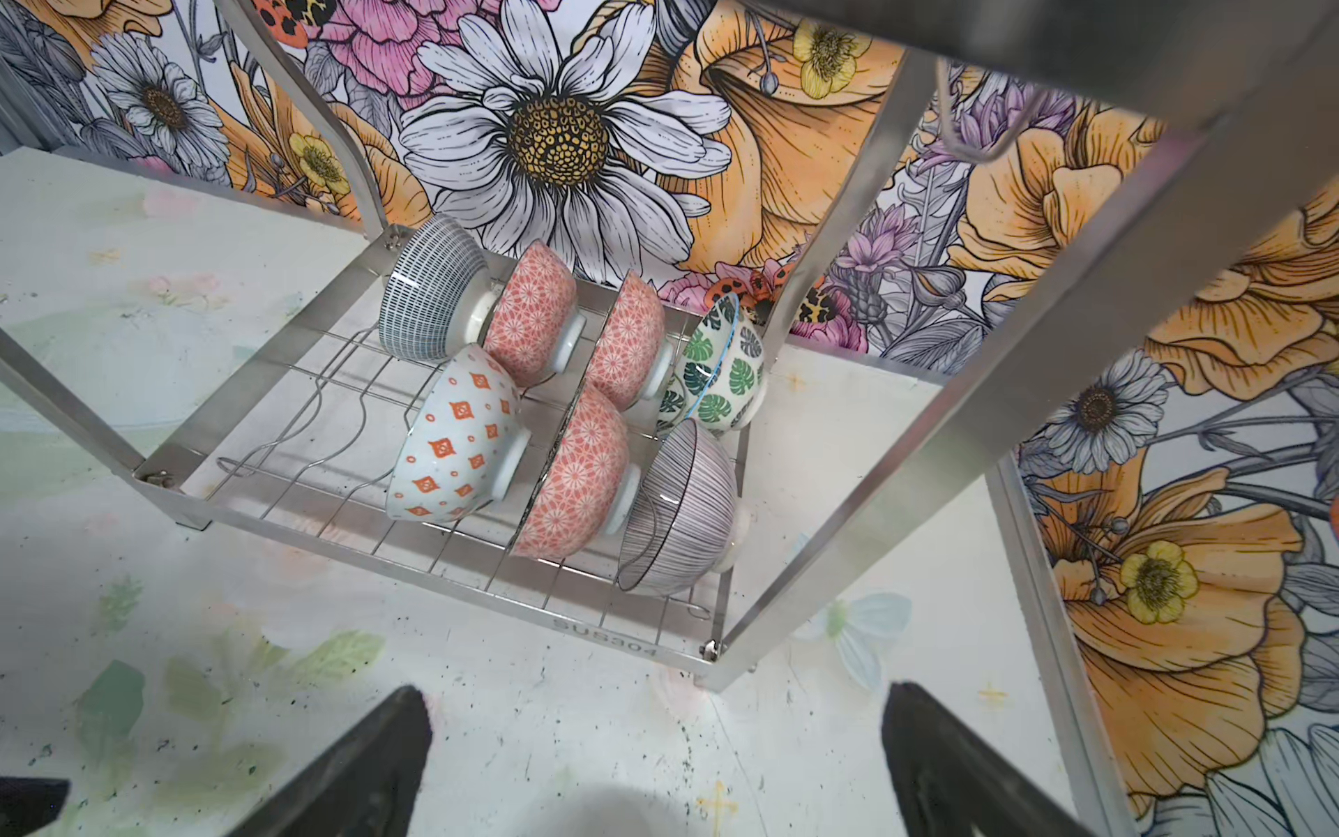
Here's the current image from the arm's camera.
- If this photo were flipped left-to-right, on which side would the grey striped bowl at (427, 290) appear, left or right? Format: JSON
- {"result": "right"}
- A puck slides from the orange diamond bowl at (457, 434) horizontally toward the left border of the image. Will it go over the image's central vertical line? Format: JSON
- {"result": "no"}
